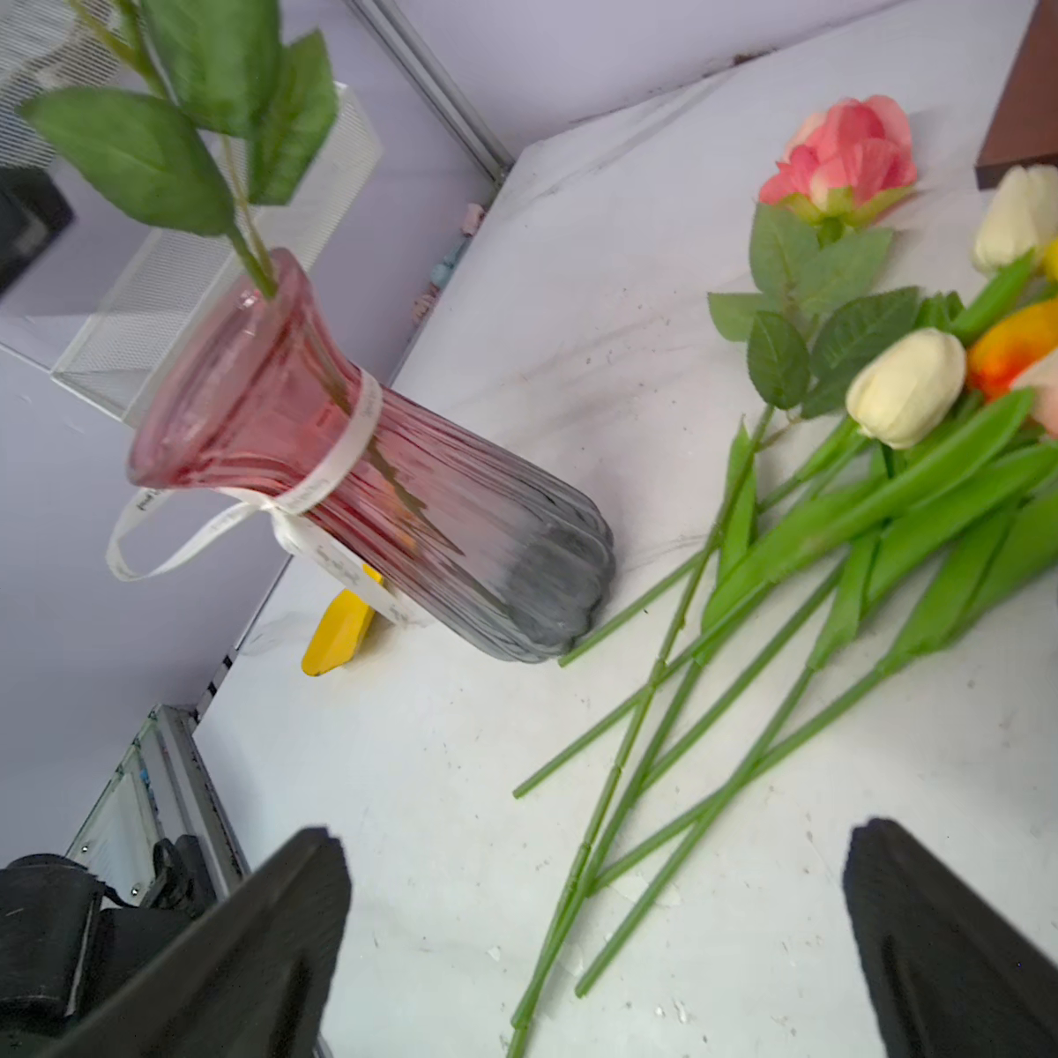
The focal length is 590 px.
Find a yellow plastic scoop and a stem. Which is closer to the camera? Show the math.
Yellow plastic scoop: at (344, 626), depth ≈ 47.9 cm
Stem: at (785, 711), depth ≈ 25.0 cm
Compare the depths: 25.0 < 47.9
Answer: stem
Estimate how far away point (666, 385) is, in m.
0.391
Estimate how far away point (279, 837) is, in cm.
43.0
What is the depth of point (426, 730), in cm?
38.7
